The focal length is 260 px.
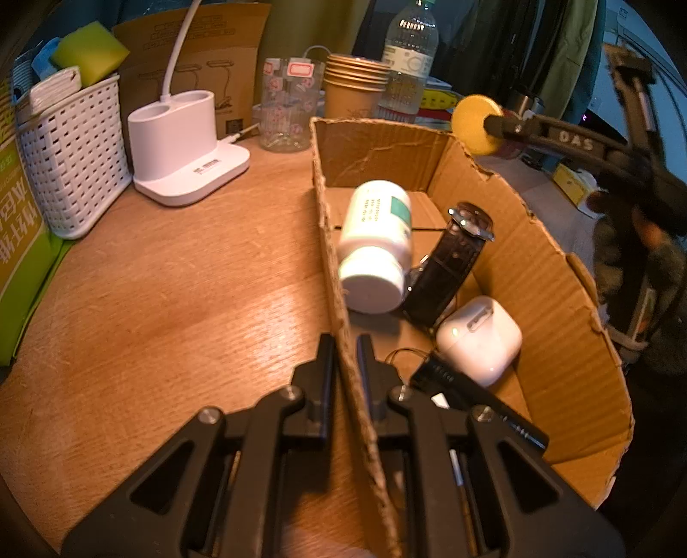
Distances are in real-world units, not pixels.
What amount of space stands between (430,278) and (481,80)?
3.496ft

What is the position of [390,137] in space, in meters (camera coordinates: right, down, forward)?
(0.042, -0.116, 0.192)

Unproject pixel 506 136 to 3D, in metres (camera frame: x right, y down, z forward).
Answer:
(0.125, -0.107, 0.149)

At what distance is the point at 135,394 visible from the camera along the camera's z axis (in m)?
0.093

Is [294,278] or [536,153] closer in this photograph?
[294,278]

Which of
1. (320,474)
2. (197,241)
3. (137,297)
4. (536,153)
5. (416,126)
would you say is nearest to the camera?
(320,474)

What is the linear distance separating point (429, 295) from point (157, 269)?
0.538ft

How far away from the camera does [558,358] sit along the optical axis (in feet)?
0.343

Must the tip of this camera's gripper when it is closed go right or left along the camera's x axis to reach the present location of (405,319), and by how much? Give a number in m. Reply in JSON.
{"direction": "right", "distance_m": 0.038}

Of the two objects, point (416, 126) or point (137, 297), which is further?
point (416, 126)

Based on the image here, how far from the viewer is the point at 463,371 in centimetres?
11.7

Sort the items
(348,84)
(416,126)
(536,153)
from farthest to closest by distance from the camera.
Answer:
(536,153) > (348,84) > (416,126)

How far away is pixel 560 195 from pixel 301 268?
1.851 feet

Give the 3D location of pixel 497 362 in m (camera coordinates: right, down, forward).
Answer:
(0.081, 0.044, 0.114)

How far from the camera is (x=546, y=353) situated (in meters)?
0.113

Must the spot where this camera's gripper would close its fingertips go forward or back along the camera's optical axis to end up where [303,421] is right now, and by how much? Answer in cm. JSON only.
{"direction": "back", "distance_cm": 6.0}

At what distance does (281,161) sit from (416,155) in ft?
0.433

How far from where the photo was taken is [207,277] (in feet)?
0.477

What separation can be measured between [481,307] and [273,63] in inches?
10.71

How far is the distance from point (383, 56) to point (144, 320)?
13.95 inches

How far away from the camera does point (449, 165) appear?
0.199 metres

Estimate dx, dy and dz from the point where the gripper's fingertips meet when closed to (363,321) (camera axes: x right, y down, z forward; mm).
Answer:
(13, -11, 13)

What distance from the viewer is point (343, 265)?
0.424 feet

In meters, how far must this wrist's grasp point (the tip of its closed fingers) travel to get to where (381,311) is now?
0.029

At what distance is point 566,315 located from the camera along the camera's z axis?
0.103m

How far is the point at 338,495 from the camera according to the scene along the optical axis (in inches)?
3.44

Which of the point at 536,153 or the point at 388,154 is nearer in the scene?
the point at 388,154
